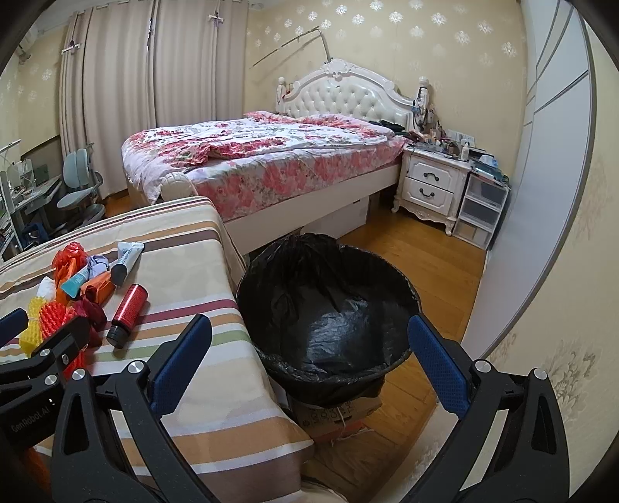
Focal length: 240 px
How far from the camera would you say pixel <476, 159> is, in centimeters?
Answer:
133.2 centimeters
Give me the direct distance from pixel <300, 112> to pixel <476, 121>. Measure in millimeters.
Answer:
1903 millimeters
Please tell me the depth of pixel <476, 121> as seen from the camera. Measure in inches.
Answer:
54.9 inches
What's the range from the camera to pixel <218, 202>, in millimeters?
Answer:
737 millimeters
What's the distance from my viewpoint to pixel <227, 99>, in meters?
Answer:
2.595 meters
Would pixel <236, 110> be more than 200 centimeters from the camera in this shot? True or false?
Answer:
true
